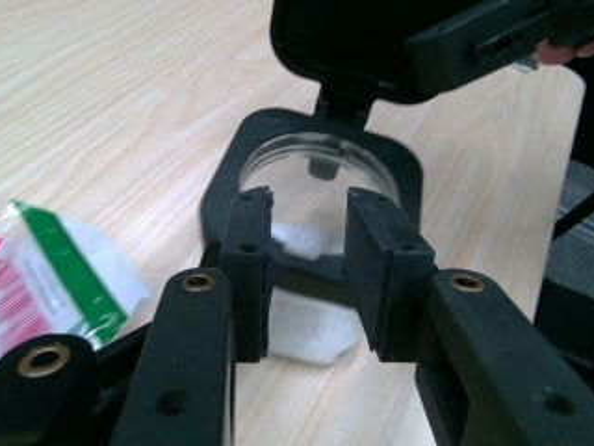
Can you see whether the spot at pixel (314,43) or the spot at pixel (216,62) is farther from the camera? The spot at pixel (216,62).
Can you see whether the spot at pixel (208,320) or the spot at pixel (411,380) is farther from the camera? The spot at pixel (411,380).
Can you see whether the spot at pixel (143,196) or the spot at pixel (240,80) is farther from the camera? The spot at pixel (240,80).
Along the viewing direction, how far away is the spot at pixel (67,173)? About 23.2cm.
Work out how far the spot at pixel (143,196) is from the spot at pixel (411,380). About 17.4cm.
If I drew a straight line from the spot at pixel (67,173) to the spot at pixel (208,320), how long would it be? About 21.2cm.
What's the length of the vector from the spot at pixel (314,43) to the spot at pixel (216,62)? About 18.3cm.
